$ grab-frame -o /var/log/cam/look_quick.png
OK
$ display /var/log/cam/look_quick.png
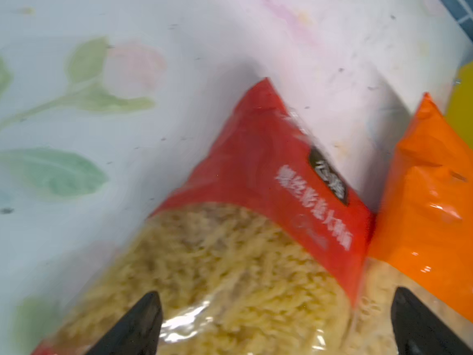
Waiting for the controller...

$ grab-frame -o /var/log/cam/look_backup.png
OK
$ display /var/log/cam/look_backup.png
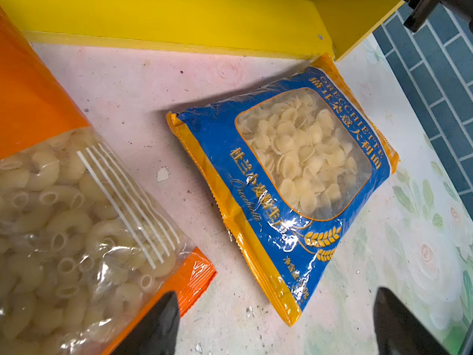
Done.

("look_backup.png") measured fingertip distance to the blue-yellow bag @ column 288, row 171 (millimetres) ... 159
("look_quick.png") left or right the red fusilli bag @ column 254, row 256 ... left
